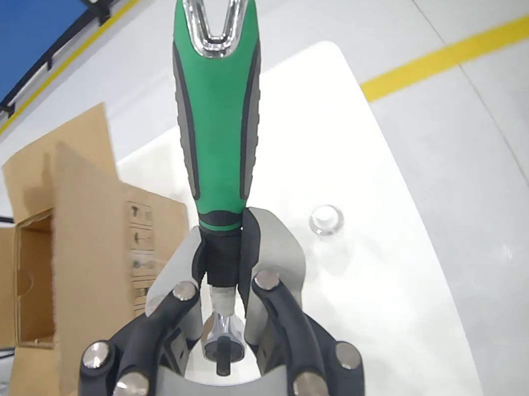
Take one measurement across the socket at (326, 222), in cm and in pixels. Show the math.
Physical span ≈ 3.7 cm
Opposite edges: (326, 204), (326, 235)
Span in pixels = 235 − 204 = 31 px
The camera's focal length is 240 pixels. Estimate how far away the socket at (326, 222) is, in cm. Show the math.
Depth = focal length × physical span ÷ span in pixels = 240 × 3.7 ÷ 31 = 28.6 cm
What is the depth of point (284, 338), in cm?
7.0
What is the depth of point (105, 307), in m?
0.25
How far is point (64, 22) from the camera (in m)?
1.77
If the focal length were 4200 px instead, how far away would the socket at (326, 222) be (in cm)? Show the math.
Depth = focal length × physical span ÷ span in pixels = 4200 × 3.7 ÷ 31 = 501.3 cm
